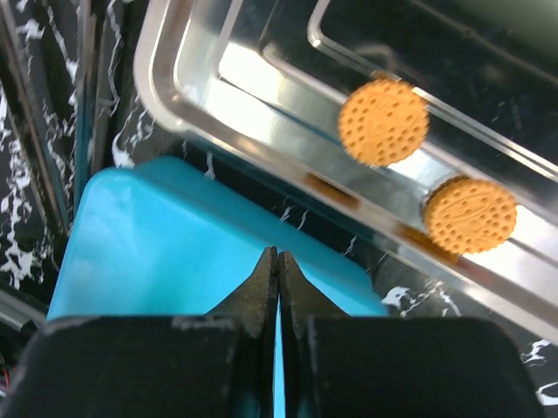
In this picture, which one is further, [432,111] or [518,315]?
[518,315]

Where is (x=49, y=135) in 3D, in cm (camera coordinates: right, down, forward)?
(-17.1, -5.7, 24.8)

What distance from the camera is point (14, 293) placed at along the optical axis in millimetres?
319

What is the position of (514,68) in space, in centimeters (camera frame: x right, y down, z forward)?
(12.1, -7.5, 17.6)

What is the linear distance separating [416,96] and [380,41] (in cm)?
3.6

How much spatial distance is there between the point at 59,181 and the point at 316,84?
208 mm

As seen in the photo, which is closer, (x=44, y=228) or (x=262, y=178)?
(x=262, y=178)

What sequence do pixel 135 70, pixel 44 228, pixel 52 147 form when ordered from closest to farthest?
pixel 135 70, pixel 52 147, pixel 44 228

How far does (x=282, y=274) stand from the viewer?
0.361ft

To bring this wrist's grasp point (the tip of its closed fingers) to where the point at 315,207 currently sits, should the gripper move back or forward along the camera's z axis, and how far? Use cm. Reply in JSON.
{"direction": "forward", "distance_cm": 6.7}

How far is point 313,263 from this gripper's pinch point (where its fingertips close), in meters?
0.052

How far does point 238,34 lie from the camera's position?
0.645ft

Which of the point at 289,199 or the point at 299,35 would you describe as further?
the point at 289,199

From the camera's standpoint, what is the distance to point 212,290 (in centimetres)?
18.7

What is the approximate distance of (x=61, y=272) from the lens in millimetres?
203

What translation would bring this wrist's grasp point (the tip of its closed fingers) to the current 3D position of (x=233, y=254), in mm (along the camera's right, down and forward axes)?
(-24, 3, 29)

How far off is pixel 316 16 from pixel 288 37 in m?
0.019

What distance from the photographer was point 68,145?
248mm

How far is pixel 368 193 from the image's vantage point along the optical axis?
0.216 metres

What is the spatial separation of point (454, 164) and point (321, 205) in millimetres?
82

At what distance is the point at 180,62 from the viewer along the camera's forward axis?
20.9 centimetres

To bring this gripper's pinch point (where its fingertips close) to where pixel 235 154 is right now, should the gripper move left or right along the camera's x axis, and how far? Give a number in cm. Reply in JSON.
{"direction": "left", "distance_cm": 2.8}

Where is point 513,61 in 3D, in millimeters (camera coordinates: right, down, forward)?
(120, -79, 175)

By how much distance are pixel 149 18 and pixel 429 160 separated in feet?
0.599

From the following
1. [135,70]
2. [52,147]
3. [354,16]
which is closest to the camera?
[354,16]

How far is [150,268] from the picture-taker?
19.0 cm

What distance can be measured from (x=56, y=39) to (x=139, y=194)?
5.28 inches
